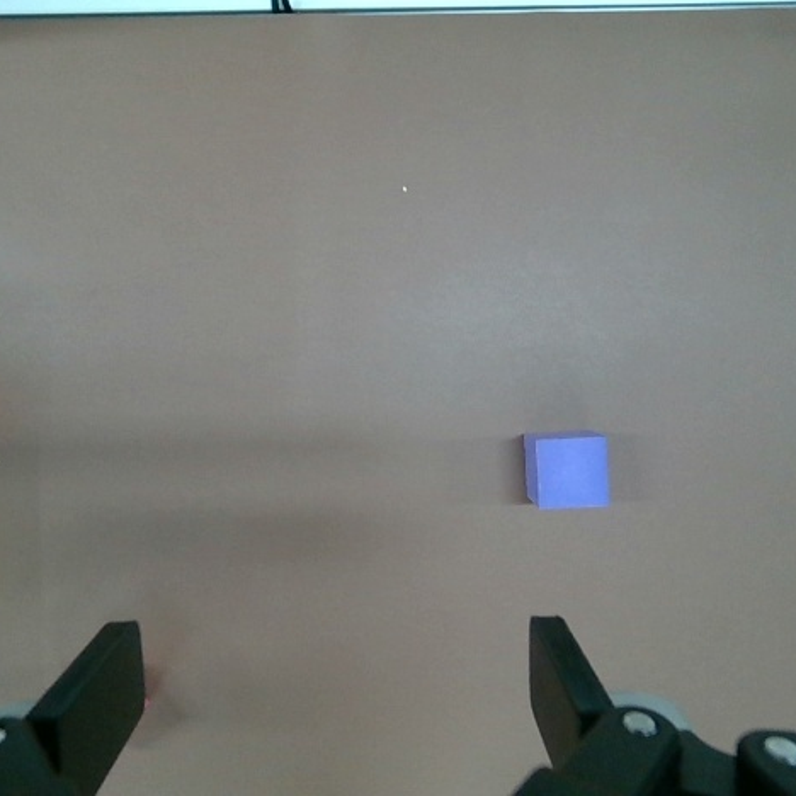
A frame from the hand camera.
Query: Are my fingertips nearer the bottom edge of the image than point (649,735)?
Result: no
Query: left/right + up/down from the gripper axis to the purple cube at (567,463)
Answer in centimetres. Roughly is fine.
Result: 17 to the right; 5 down
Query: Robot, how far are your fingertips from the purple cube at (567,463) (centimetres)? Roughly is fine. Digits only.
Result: 43
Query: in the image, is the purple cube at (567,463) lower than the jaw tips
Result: no
